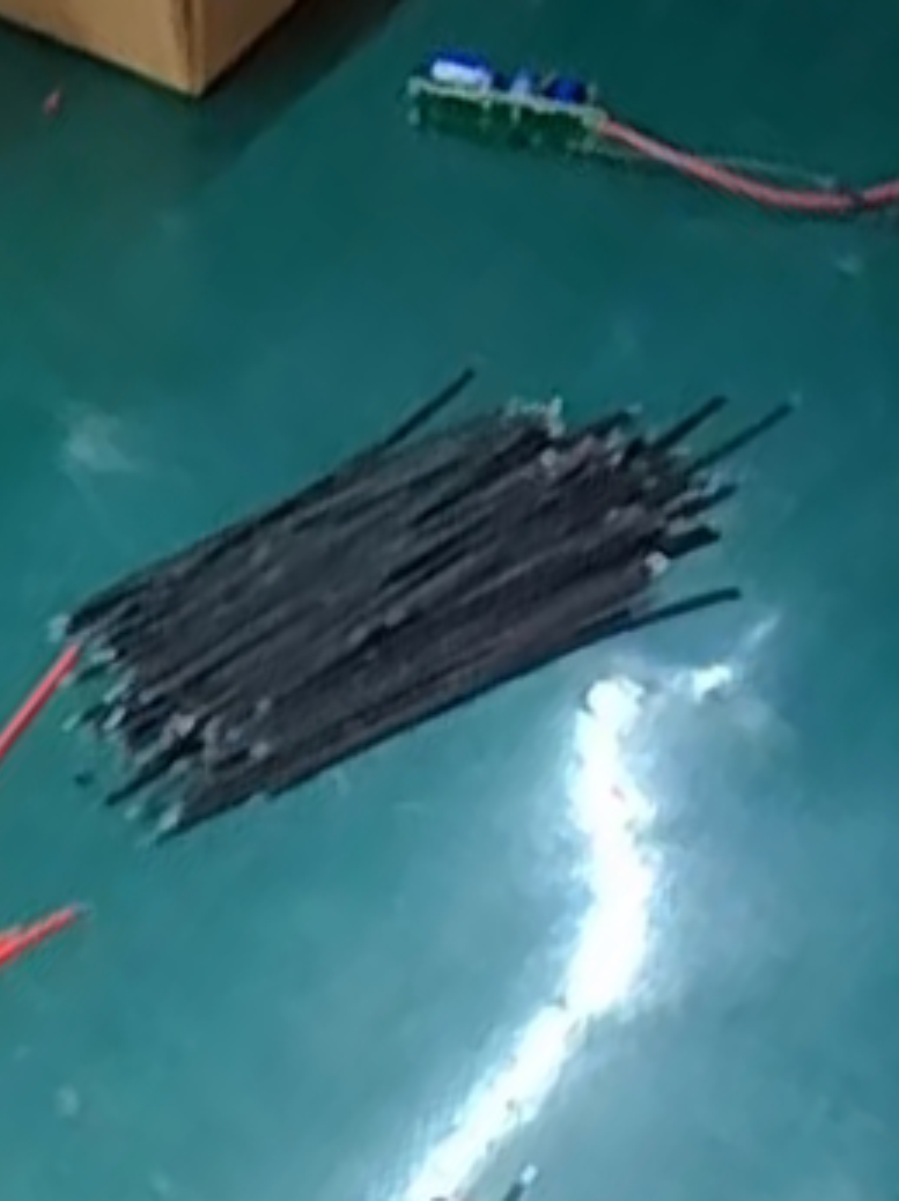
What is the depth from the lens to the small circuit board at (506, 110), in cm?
48.1
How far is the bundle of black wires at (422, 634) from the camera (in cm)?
40.3
